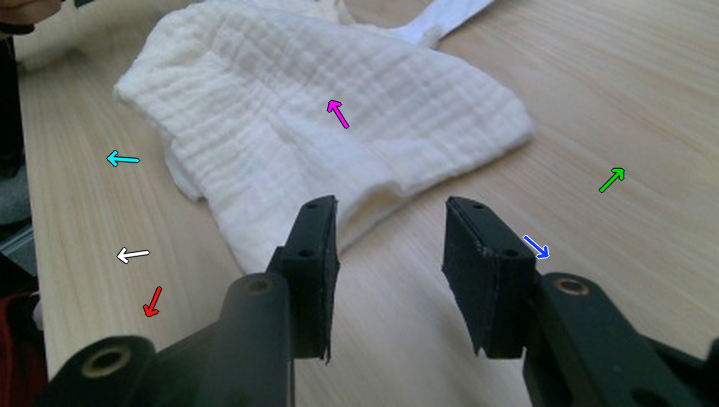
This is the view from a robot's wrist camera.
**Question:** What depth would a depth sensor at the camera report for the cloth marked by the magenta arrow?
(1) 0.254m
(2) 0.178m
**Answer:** (2) 0.178m

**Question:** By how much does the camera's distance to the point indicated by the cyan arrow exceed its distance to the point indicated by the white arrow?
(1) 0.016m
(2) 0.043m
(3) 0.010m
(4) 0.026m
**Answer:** (2) 0.043m

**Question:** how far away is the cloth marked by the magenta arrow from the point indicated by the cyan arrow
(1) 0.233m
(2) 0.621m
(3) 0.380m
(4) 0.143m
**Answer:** (4) 0.143m

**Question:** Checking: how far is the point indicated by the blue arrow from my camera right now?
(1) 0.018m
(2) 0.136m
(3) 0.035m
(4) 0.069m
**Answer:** (2) 0.136m

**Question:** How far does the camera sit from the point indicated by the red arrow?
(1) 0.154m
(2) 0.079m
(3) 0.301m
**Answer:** (1) 0.154m

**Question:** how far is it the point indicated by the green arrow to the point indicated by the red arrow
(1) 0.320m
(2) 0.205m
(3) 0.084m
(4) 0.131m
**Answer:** (2) 0.205m

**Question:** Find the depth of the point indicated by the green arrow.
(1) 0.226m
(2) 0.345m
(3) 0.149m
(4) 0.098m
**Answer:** (3) 0.149m

